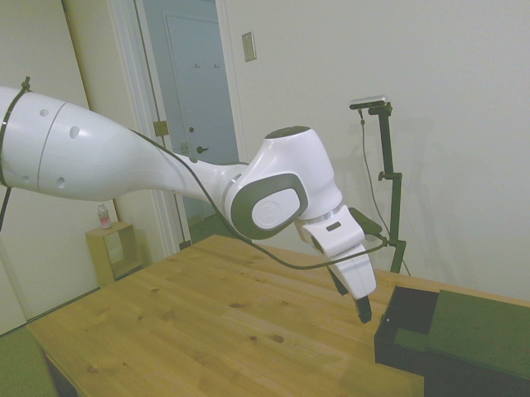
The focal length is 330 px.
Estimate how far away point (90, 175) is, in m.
0.353
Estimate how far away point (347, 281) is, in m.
0.456
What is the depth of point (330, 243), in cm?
45.2
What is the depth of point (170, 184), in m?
0.498
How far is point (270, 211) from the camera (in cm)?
43.4
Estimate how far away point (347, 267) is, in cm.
45.2
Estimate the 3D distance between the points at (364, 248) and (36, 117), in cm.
42.1
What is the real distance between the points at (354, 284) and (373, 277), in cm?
2.8
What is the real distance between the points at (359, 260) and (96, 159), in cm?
35.5
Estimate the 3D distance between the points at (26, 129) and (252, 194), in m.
0.252
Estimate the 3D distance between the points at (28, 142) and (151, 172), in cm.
15.8
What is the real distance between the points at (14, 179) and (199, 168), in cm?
23.8
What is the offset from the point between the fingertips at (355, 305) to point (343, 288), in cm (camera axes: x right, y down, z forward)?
-1.5, -2.3, 3.2
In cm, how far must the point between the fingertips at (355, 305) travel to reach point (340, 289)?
4.3
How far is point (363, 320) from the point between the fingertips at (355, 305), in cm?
5.1
